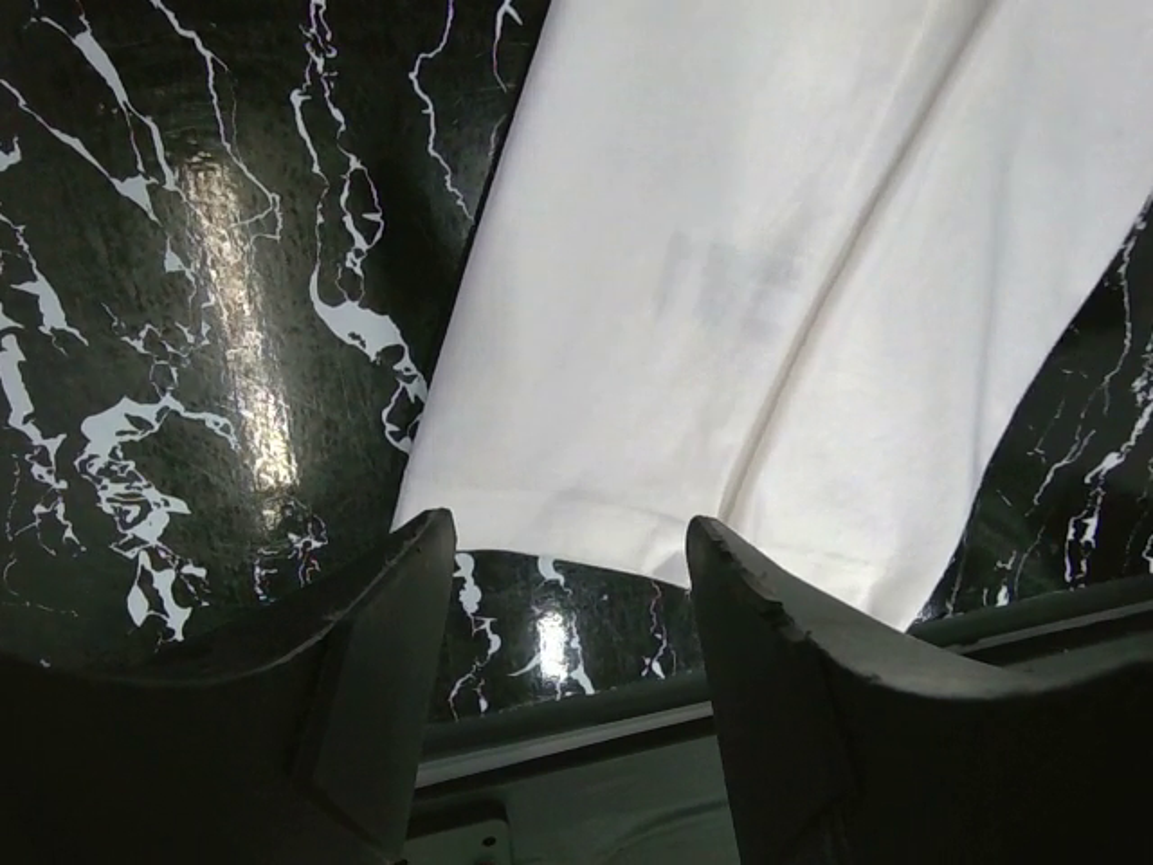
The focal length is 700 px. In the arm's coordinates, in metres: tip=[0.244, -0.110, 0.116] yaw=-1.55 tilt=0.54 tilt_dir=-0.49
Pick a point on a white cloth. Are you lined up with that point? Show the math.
White cloth: at (795, 238)
Spot straight below the gripper: (490, 383)
Offset right in the picture ≈ 0.110 m
Offset up in the picture ≈ 0.046 m
Picture right, in the arm's axes = (cos(yaw), sin(yaw)) = (cos(-1.55), sin(-1.55)) = (0.021, -1.000)
Picture up, in the arm's axes = (-sin(yaw), cos(yaw)) = (1.000, 0.021)
Move = offset right × picture right + offset up × picture up = 0.110 × (0.021, -1.000) + 0.046 × (1.000, 0.021) = (0.048, -0.109) m
Target = tip + move = (0.244, -0.110) + (0.048, -0.109) = (0.292, -0.219) m
Length of the move = √(0.048² + (-0.109)²) = 0.119 m
Lined up (within 0.02 m)? 0.119 ≥ 0.02, so no
